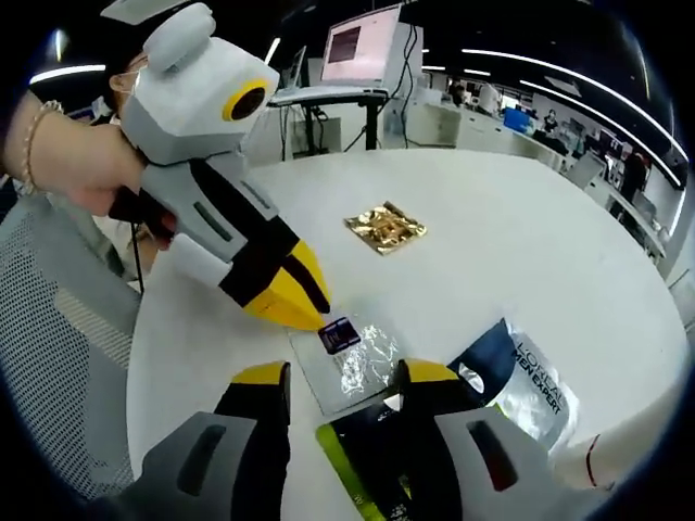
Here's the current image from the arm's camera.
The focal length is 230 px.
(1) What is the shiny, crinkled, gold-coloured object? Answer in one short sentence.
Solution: It is a small foil sachet.
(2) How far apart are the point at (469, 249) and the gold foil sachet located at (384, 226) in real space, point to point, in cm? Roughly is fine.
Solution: About 9 cm
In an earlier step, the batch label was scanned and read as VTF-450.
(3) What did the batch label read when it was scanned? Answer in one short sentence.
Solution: The batch label read VTF-450.
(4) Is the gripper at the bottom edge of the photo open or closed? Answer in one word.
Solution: Open
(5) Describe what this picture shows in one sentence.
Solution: A fisheye view shows a hand-held gripper device over a white table with several small packets on it, in an office with desks and people in the background.
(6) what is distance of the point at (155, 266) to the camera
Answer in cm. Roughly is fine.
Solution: About 19 cm
